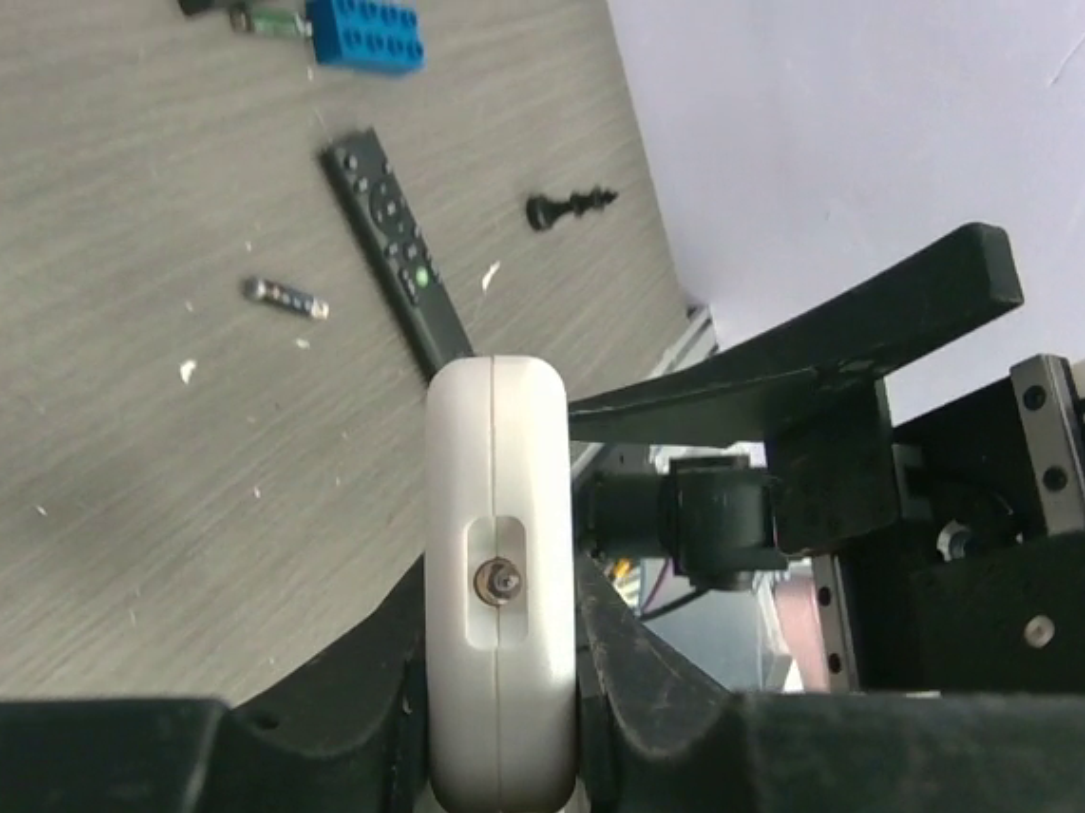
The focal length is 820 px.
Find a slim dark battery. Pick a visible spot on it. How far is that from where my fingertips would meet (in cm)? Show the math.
Where the fingertips would meet: at (501, 559), depth: about 14.9 cm
Slim dark battery: at (285, 297), depth: about 38.4 cm
Ahead = object depth - fingertip depth = 38.4 - 14.9 = 23.5 cm
Right of the fingertips: about -10.6 cm
Down from the fingertips: about -9.4 cm
Distance = sqrt(ahead^2 + right^2 + down^2) = sqrt(23.5^2 + (-10.6)^2 + (-9.4)^2) = 27.4 cm
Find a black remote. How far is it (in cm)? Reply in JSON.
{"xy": [392, 232], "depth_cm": 43.6}
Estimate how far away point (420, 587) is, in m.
0.114
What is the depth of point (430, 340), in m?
0.460
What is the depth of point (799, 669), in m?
0.952
